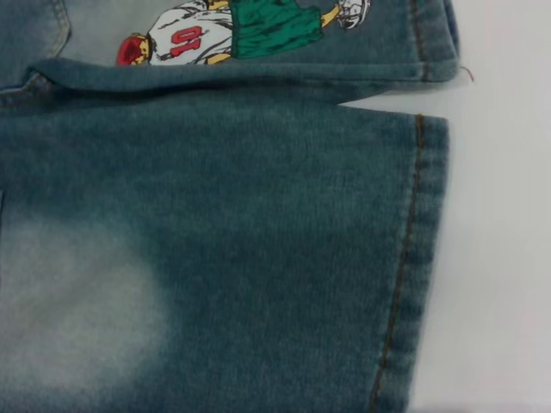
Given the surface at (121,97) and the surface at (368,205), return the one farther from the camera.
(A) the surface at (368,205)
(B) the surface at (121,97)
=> B
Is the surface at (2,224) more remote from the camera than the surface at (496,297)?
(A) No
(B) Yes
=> B
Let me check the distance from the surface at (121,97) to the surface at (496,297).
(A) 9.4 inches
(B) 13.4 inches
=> A
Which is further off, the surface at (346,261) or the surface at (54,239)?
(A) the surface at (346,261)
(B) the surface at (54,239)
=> B
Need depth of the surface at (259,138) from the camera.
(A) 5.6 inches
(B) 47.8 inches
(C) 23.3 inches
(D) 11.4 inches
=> D
